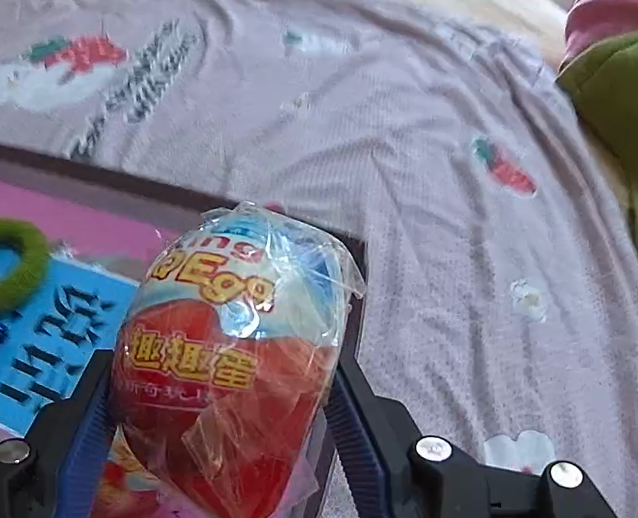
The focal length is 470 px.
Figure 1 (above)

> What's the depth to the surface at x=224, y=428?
8.6cm
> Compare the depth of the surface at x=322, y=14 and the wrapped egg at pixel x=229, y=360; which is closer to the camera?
the wrapped egg at pixel x=229, y=360
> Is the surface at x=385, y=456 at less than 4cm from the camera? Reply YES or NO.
NO
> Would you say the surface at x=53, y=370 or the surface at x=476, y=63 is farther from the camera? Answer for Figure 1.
the surface at x=476, y=63
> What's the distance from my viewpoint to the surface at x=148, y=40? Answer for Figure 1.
45.0cm
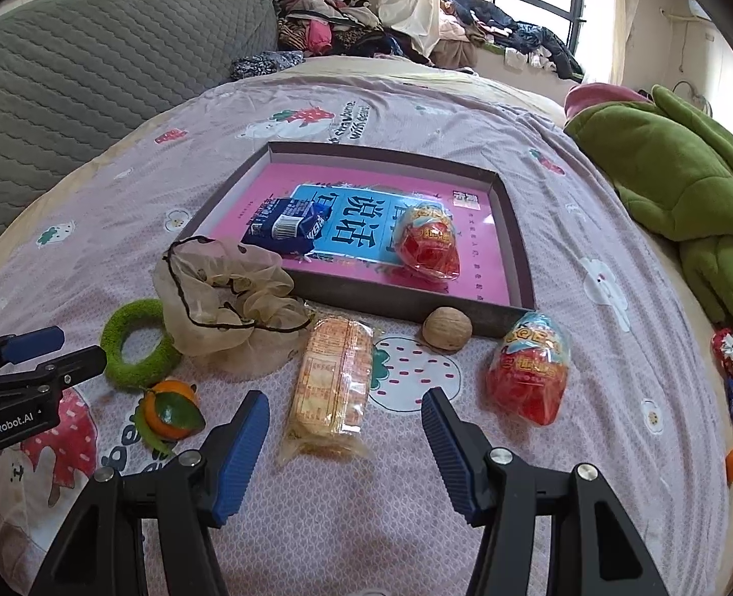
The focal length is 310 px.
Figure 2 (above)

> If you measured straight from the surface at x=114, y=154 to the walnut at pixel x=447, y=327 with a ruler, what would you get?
70.3cm
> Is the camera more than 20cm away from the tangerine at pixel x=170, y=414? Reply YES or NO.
NO
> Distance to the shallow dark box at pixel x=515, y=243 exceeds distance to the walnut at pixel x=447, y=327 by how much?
7.1cm
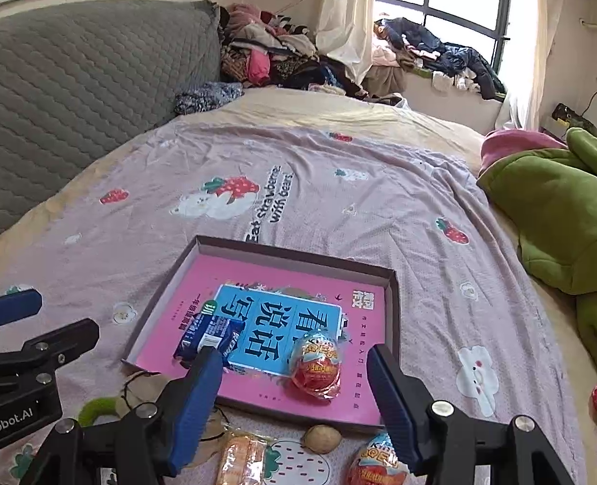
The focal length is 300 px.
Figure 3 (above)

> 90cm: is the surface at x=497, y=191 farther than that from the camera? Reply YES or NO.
NO
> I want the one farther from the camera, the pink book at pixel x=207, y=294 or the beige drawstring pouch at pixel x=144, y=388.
the pink book
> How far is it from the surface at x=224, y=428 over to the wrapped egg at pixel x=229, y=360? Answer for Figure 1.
1.4cm
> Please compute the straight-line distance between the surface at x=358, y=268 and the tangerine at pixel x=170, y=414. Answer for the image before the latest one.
18.1cm
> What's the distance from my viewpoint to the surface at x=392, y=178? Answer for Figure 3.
66.2cm
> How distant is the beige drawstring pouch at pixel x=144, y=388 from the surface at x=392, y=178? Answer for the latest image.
63.5cm
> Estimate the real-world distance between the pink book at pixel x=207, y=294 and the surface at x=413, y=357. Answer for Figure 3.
28.0cm
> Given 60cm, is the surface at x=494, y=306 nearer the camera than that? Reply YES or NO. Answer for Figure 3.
YES
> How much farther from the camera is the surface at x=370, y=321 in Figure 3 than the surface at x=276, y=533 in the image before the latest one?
24.3cm
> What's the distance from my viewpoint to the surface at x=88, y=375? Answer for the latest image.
26.0cm
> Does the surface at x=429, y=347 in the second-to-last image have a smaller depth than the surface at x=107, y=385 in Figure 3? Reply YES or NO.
YES
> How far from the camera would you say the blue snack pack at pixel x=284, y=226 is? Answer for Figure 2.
25.0cm
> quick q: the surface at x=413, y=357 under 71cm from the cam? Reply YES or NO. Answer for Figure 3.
YES
